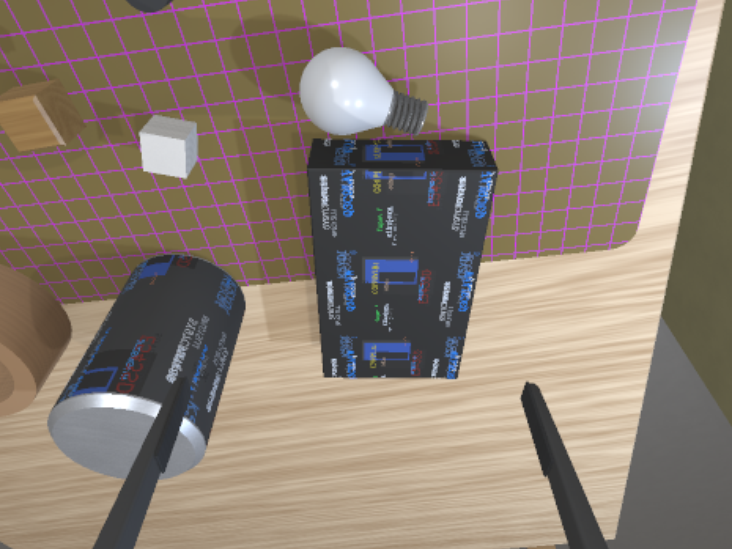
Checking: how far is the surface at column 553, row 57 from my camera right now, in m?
about 0.23 m
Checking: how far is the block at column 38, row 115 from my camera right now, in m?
about 0.22 m
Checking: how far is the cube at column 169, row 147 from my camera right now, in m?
about 0.24 m
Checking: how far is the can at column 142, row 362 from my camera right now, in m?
about 0.24 m
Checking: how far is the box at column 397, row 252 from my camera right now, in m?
about 0.26 m
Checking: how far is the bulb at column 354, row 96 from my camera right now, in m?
about 0.20 m
